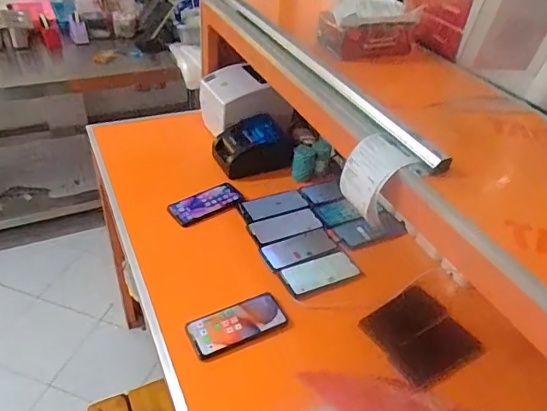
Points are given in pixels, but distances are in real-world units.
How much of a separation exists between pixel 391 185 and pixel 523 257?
0.19 metres

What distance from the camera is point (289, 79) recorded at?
1.18 metres

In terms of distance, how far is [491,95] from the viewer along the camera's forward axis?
0.81 meters

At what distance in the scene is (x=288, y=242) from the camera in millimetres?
998

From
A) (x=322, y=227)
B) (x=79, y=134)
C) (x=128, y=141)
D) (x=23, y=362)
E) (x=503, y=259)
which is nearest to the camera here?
(x=503, y=259)

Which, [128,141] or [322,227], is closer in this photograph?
[322,227]

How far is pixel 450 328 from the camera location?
0.83 meters

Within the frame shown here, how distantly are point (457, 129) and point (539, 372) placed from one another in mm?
503

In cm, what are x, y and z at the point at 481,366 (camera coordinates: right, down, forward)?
(40.9, 31.7, 91.7)

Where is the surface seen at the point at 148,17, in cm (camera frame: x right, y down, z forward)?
(-53.7, -80.9, 200.8)

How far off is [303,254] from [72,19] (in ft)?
4.87

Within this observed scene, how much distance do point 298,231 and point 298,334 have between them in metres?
0.24

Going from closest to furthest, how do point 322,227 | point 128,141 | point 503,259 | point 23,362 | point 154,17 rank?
point 503,259
point 322,227
point 128,141
point 23,362
point 154,17

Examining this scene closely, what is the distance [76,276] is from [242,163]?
122.0 centimetres

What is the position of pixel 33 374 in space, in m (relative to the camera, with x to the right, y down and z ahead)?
(-0.870, 0.611, 1.691)

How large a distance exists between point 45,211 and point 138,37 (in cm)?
88.7

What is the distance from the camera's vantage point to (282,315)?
834mm

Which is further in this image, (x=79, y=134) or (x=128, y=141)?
(x=79, y=134)

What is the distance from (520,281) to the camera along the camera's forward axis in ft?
1.73

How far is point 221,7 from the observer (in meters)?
1.16

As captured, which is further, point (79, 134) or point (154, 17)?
point (79, 134)

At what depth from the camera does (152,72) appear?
1974 mm

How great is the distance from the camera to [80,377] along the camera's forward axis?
1693 millimetres
